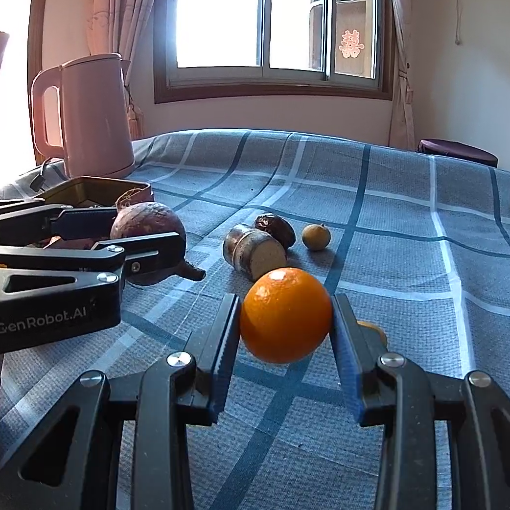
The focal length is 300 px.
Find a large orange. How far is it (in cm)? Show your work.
Location: (285, 310)
Edges: (249, 351), (319, 281)
Size in the image = sqrt((319 - 249)^2 + (351 - 281)^2) = 99 px
Physical size ≈ 3.7 cm
Depth = focal length * physical size / size in the image = 300 * 3.7 / 99 = 11.2 cm
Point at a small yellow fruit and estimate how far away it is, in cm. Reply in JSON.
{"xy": [315, 237], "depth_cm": 27.4}
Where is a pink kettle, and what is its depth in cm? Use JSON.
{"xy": [95, 147], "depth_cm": 43.3}
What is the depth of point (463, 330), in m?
0.165
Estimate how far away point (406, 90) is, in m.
2.100
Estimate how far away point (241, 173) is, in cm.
46.7
